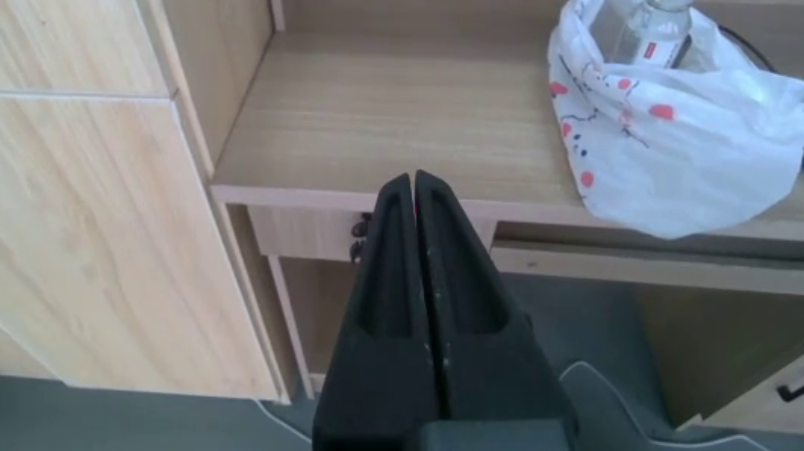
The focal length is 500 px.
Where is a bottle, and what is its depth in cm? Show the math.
Location: (651, 43)
Edge pixels: (634, 8), (688, 35)
Span in the image = sqrt((688 - 634)^2 + (35 - 8)^2) = 60 px
Real span ≈ 5.2 cm
Distance from the camera = focal length * real span / span in the image = 500 * 5.2 / 60 = 43.3 cm
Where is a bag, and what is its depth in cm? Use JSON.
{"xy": [688, 136], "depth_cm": 42.5}
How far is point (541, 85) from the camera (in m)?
0.608
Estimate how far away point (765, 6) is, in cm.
71.2
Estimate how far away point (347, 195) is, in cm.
50.2
